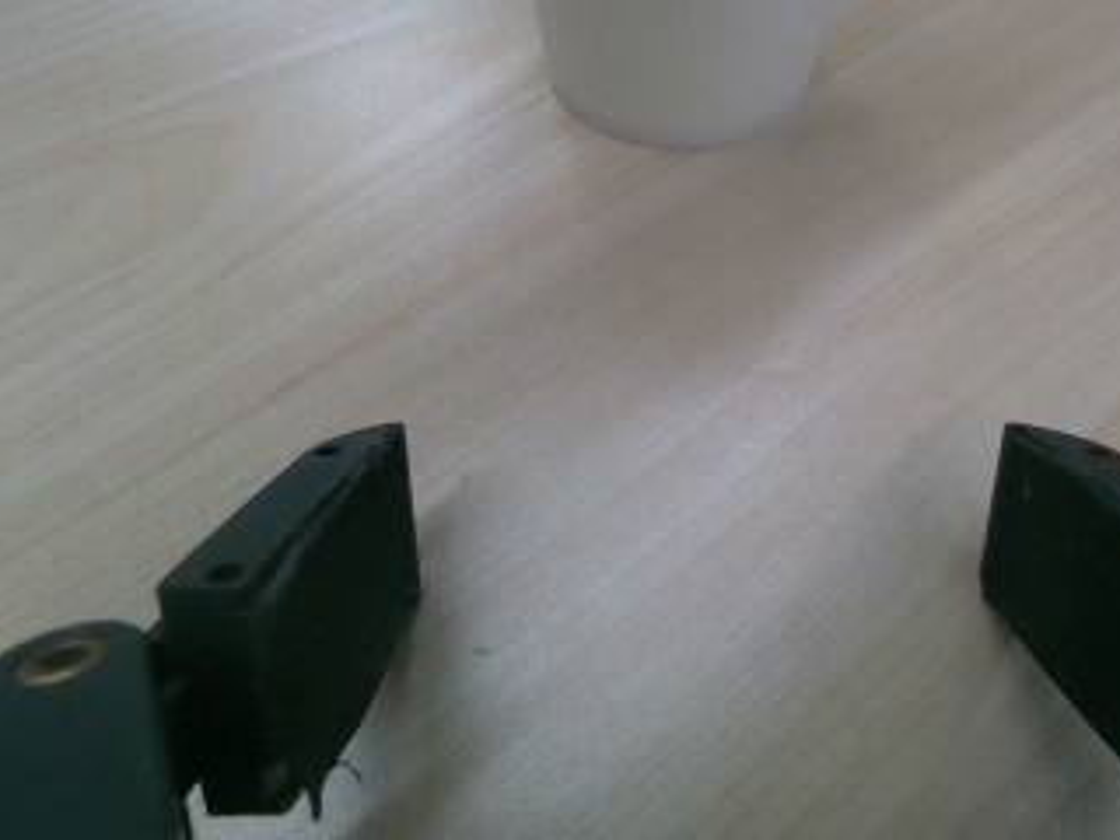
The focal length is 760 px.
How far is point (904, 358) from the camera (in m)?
0.124
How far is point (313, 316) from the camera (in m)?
0.129
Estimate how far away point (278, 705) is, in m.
0.062
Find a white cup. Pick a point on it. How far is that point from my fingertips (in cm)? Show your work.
Where the fingertips would meet: pixel (691, 470), depth ≈ 11.4 cm
White cup: pixel (680, 75), depth ≈ 13.3 cm
Forward = object depth − fingertip depth = 13.3 − 11.4 = 1.9 cm
Right of the fingertips ≈ 0.0 cm
Down from the fingertips ≈ -6.8 cm
Total distance = √(forward² + right² + down²) = √(1.9² + 0.0² + (-6.8)²) = 7.1 cm
